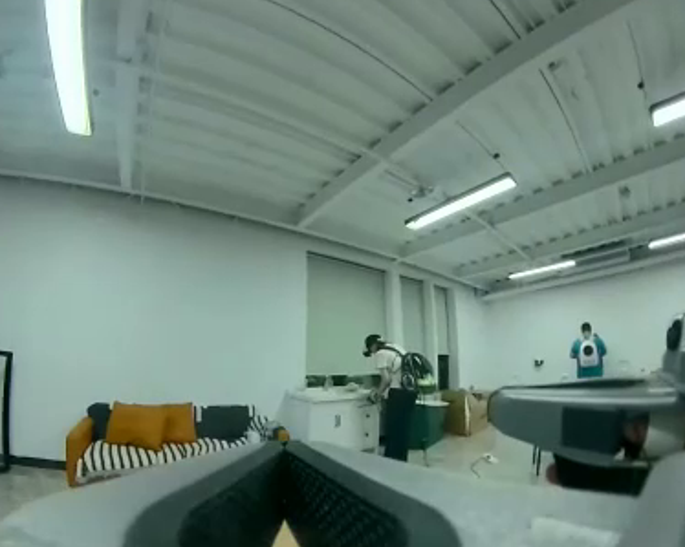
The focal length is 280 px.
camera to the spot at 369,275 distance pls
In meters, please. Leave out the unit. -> 4.164
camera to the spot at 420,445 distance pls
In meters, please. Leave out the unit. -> 2.885
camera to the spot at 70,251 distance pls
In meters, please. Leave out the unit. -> 1.727
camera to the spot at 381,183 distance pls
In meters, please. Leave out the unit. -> 2.785
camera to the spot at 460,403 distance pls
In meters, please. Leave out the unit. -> 3.761
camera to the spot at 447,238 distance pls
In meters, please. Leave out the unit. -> 3.726
